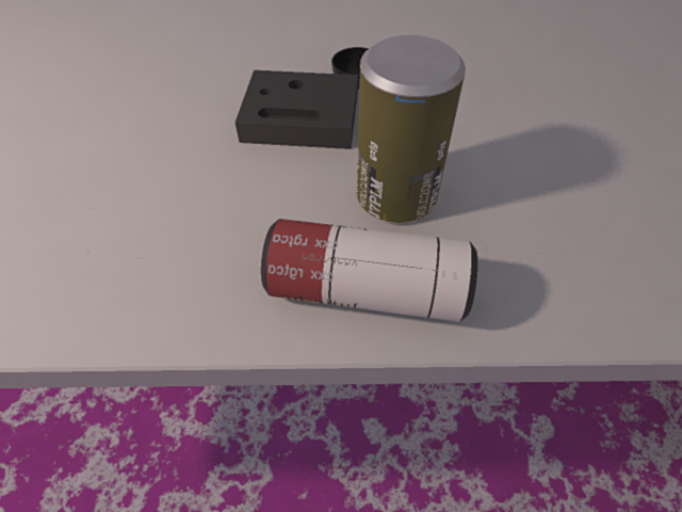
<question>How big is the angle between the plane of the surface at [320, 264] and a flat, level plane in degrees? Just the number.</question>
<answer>37</answer>
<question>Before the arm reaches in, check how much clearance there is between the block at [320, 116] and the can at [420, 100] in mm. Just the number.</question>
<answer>36</answer>
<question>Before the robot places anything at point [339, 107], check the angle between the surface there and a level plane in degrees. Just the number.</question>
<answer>0</answer>
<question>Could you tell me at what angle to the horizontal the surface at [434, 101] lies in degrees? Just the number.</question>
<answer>90</answer>
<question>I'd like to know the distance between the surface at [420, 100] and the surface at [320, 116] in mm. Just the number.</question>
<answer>164</answer>
